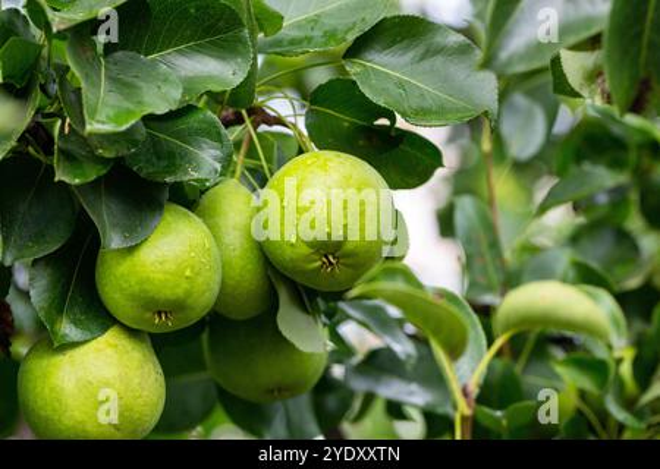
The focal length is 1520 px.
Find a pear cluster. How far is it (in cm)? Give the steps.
Position in the image: (189, 295)
Edges: (31, 424), (383, 181)
Apparent span = √((383 - 31)² + (424 - 181)²) = 428 px
Physical span ≈ 19.2 cm
Distance = focal length · physical span / apparent span = 1520 · 19.2 / 428 = 68.2 cm
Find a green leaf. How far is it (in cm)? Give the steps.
Position in the image: (420, 72)
Edges: (351, 46), (496, 101)
Apparent span = √((496 - 351)² + (101 - 46)²) = 155 px
Physical span ≈ 7.3 cm
Distance = focal length · physical span / apparent span = 1520 · 7.3 / 155 = 71.6 cm
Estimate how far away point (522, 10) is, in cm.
56.2
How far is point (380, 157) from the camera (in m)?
0.75
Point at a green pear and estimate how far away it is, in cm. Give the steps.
Position in the image: (93, 387)
Edges: (19, 394), (163, 380)
Apparent span = √((163 - 19)² + (394 - 380)²) = 145 px
Physical span ≈ 6.5 cm
Distance = focal length · physical span / apparent span = 1520 · 6.5 / 145 = 68.1 cm
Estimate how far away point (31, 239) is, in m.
0.67
